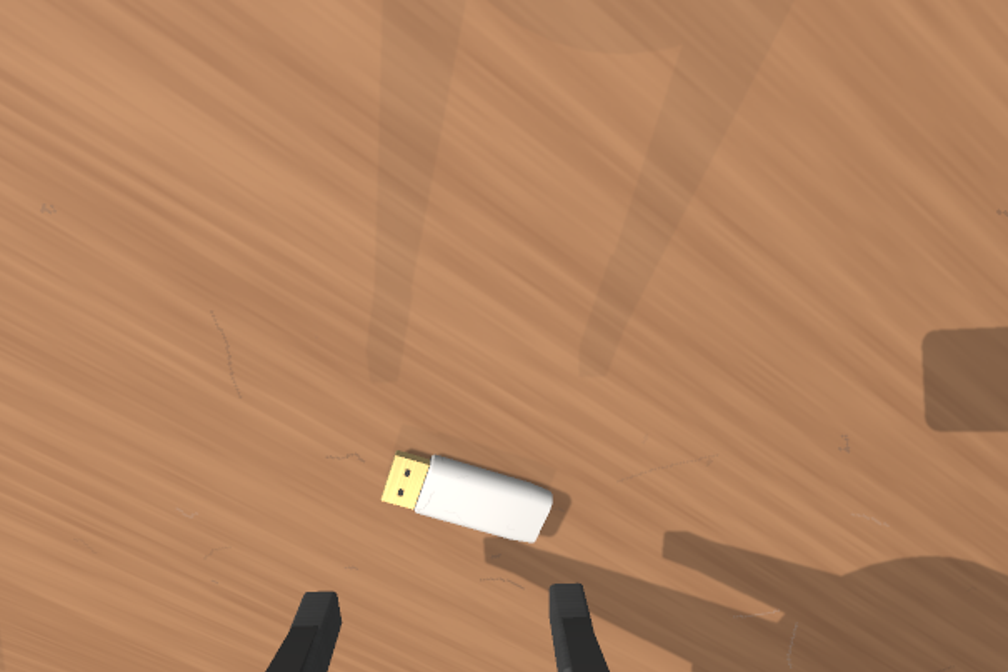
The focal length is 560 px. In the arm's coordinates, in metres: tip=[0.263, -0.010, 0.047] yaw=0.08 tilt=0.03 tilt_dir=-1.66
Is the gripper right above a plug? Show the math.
Plug: pixel (467, 496)
Spot straight below the gripper: (452, 509)
Offset right in the picture ≈ 0.004 m
Offset up in the picture ≈ 0.004 m
Picture right, in the arm's axes = (cos(yaw), sin(yaw)) = (cos(0.08), sin(0.08)) = (0.997, 0.080)
Picture up, in the arm's axes = (-sin(yaw), cos(yaw)) = (-0.080, 0.997)
Move = offset right * picture right + offset up * picture up = 0.004 * (0.997, 0.080) + 0.004 * (-0.080, 0.997) = (0.004, 0.004) m
Target = tip + move = (0.263, -0.010) + (0.004, 0.004) = (0.267, -0.006) m
Length of the move = sqrt(0.004^2 + 0.004^2) = 0.006 m
Lined up (within 0.02 m)? 0.006 < 0.02, so yes
